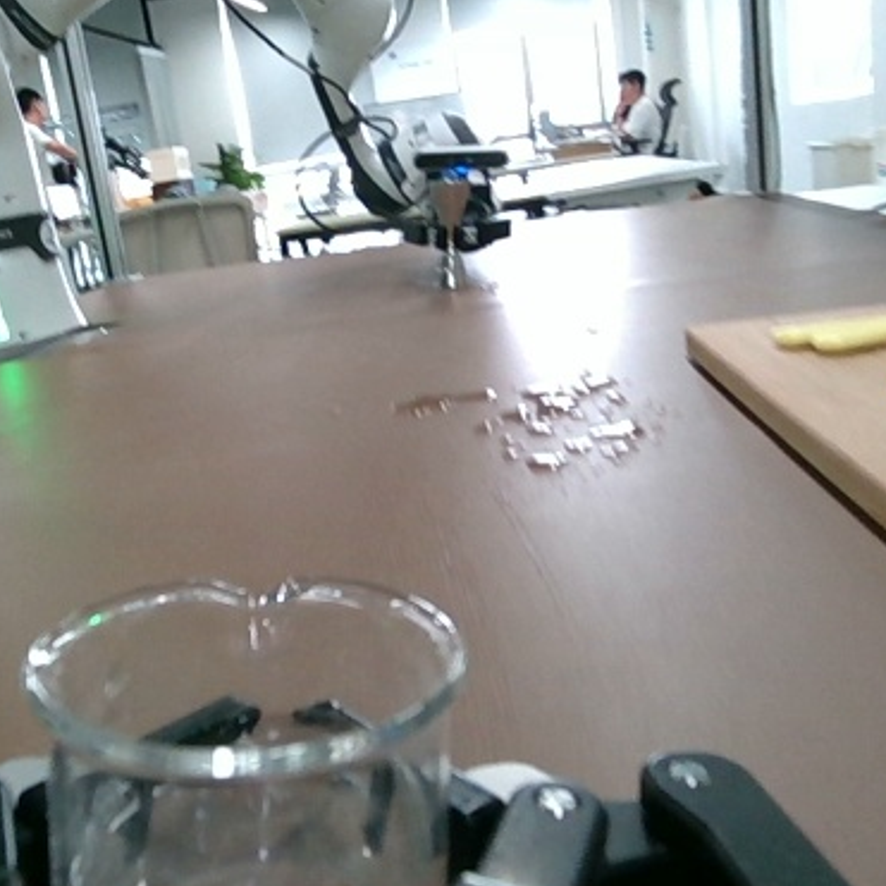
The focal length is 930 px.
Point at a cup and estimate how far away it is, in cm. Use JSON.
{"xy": [251, 765], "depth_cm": 10.4}
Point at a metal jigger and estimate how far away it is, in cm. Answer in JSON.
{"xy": [447, 194], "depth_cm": 93.6}
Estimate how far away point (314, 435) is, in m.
0.549
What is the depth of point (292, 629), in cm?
16.5
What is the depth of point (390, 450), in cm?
50.2
